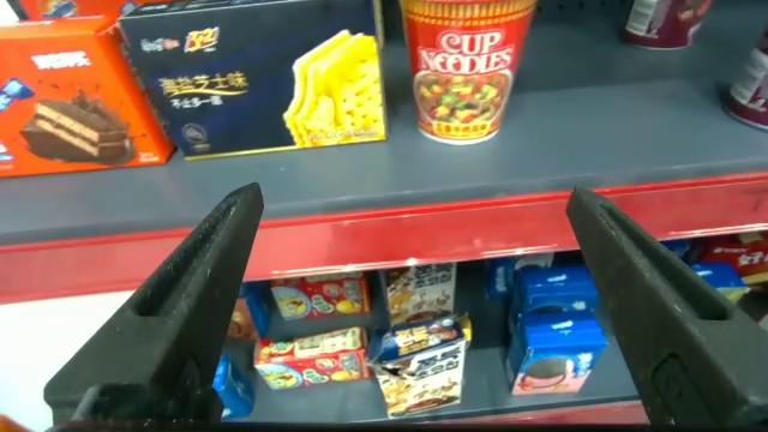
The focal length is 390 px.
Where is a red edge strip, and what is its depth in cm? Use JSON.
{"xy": [419, 234], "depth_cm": 26.2}
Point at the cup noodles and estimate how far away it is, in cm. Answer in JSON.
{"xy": [466, 66], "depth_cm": 25.0}
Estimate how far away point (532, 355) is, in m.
0.496
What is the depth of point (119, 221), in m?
0.269
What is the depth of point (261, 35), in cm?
24.8
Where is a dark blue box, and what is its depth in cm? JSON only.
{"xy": [259, 78], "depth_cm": 26.6}
